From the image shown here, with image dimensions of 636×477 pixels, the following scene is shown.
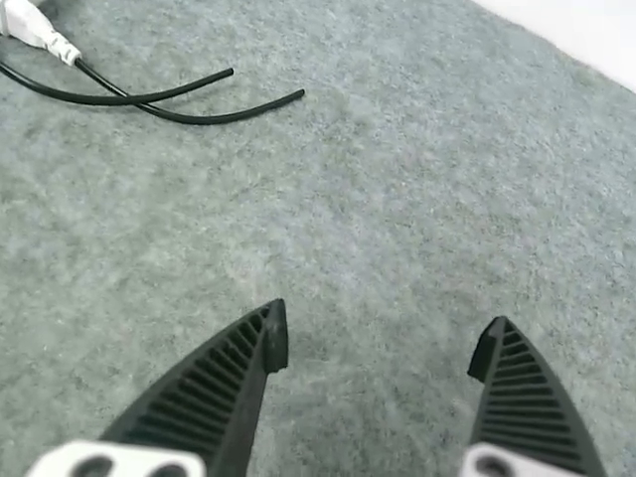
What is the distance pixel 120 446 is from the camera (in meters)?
0.075

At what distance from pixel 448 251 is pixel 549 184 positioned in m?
0.091

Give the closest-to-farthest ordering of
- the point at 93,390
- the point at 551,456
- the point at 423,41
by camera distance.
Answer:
the point at 551,456 → the point at 93,390 → the point at 423,41

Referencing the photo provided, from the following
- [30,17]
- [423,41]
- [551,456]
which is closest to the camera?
[551,456]

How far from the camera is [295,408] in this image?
183mm

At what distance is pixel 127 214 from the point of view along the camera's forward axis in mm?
199

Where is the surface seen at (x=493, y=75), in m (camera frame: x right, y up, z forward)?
(0.121, 0.107, 0.304)

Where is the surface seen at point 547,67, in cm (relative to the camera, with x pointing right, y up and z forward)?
(16.7, 11.9, 32.3)

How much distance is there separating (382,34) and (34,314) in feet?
0.824

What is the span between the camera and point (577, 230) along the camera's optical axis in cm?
26.4

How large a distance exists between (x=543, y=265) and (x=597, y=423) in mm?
81

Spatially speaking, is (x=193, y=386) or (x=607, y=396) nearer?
(x=193, y=386)

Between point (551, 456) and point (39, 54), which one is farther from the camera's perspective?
point (39, 54)

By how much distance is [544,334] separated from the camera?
228 mm

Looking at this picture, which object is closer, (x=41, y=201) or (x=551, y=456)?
(x=551, y=456)

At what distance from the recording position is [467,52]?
308mm

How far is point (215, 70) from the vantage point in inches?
9.68

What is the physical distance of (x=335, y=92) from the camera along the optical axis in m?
0.261

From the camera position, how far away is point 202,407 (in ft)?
0.296

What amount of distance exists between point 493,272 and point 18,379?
0.708ft

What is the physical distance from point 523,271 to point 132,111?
0.217 metres

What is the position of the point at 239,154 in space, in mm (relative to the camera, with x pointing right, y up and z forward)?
(-37, 40, 227)

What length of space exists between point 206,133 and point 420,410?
165 mm
